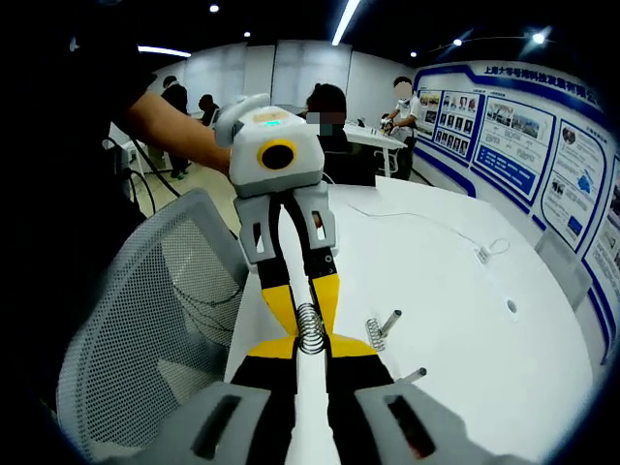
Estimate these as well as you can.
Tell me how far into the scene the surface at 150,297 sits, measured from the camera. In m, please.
About 0.190 m.

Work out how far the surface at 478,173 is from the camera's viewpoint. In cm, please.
About 198.7 cm.

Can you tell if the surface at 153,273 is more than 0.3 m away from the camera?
No.

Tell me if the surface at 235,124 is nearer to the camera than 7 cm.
No.

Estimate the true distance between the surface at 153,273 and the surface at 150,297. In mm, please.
About 32 mm.

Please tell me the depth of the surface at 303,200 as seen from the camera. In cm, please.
About 17.0 cm.

